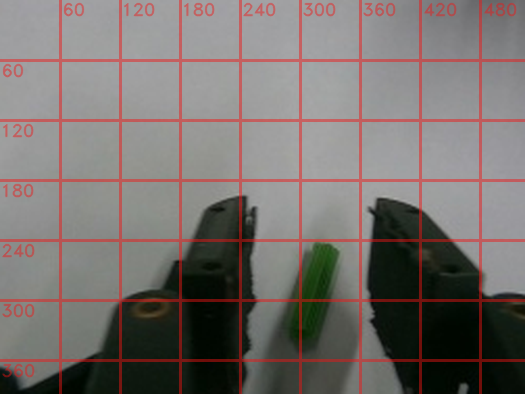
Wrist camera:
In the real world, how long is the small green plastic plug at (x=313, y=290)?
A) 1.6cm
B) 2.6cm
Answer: B
